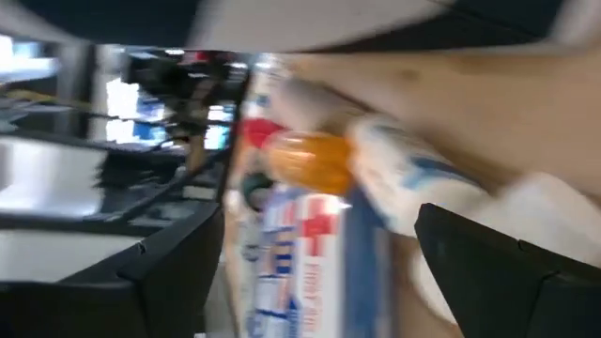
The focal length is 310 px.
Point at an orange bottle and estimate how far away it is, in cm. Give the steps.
Location: (310, 161)
Edges: (304, 186), (312, 133)
Span in pixels = √((312 - 304)² + (186 - 133)²) = 54 px
Physical span ≈ 3.9 cm
Distance = focal length · physical span / span in pixels = 310 · 3.9 / 54 = 22.4 cm
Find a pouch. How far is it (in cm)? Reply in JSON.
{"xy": [300, 245], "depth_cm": 24.1}
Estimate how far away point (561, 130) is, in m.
0.138
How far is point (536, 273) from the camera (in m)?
0.061
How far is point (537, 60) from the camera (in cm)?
15.1
